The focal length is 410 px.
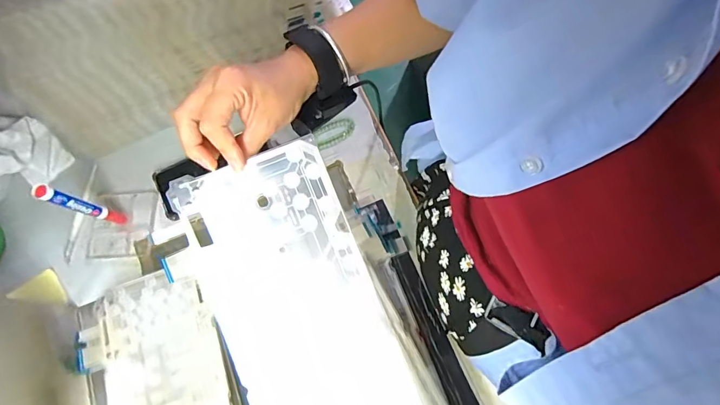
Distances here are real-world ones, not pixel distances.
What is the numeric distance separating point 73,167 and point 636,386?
0.694 metres

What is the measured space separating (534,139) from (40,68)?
1.876 feet

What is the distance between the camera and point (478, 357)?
0.403 m

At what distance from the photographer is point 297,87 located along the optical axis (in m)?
0.345

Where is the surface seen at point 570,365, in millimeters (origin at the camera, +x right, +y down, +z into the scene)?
(106, 82, 207)

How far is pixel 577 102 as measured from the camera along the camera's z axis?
19.6 centimetres

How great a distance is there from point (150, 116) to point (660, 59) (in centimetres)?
60.0

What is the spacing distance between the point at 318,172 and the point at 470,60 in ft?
0.502

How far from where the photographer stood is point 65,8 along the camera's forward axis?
47.1 cm

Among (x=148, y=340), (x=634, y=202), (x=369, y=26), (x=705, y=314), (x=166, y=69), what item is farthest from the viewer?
(x=166, y=69)

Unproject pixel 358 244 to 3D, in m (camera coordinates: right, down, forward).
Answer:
(-0.002, 0.050, 0.489)

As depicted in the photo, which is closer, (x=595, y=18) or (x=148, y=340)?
(x=595, y=18)

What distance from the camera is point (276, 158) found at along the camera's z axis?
0.336 meters

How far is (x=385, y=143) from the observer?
1.959 feet

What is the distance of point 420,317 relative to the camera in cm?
51.9

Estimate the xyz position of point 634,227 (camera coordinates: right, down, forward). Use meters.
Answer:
(0.136, 0.012, 0.204)

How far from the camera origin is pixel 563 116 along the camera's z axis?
0.202 metres

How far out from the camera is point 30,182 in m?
0.588

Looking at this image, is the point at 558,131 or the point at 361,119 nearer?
the point at 558,131

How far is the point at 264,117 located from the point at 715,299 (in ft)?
0.978

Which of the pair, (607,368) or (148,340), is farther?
(148,340)

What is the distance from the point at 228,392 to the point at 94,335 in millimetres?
181

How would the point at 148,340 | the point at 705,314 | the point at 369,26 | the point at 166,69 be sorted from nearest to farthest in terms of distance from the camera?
the point at 705,314 < the point at 369,26 < the point at 148,340 < the point at 166,69
